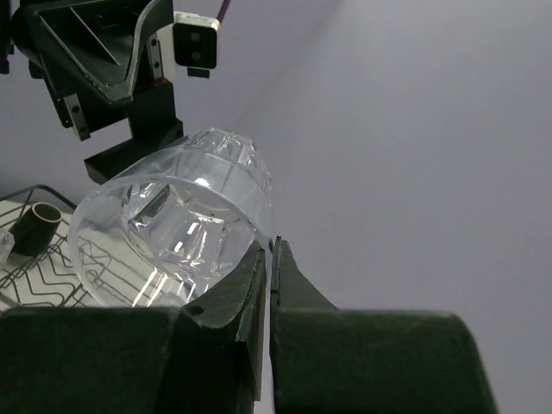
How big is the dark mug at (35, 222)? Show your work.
Real size ≈ 9.8 cm
Edge pixels: (20, 254), (46, 202)
Size in the image = √((46 − 20)² + (254 − 202)²) = 58 px
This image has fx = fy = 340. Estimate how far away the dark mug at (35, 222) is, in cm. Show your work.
Distance = focal length × real size ÷ size in the image = 340 × 9.8 ÷ 58 = 57.4 cm
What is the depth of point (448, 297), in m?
0.582
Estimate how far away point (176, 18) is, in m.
0.304
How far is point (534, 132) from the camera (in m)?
0.556
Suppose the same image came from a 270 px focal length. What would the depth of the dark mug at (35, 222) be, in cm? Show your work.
Distance = focal length × real size ÷ size in the image = 270 × 9.8 ÷ 58 = 45.6 cm
